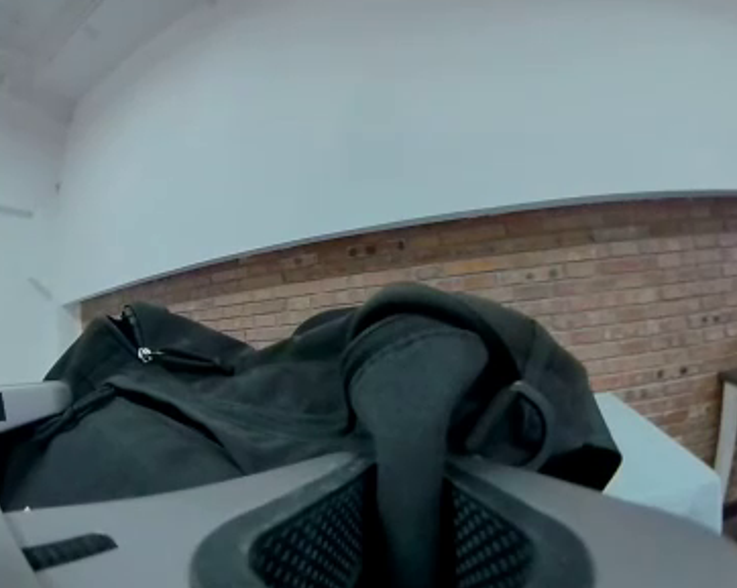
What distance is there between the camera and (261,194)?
114.5 cm

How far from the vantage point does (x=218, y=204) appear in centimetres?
121.6

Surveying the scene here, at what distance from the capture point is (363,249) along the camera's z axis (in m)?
1.140

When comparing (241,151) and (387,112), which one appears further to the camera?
(241,151)

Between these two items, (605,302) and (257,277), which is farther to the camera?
(257,277)

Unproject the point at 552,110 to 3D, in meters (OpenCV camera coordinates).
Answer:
(0.586, -0.608, 0.816)

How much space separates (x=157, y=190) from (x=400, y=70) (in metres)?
1.244

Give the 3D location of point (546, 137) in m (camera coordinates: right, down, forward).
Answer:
(0.557, -0.509, 0.827)

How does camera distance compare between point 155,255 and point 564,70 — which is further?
point 155,255

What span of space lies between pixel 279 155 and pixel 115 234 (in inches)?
45.51

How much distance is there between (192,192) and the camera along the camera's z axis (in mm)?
1268

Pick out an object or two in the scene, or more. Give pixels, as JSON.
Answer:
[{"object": "wider padded strap", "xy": [400, 462]}, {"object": "bag", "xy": [214, 389]}]

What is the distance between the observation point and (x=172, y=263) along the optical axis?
1.311 meters

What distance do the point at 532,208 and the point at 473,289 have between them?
0.334m

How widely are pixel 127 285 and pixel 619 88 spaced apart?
2348 millimetres

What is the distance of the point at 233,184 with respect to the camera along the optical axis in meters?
1.191

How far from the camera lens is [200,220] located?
1249 mm

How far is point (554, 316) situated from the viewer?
928 millimetres
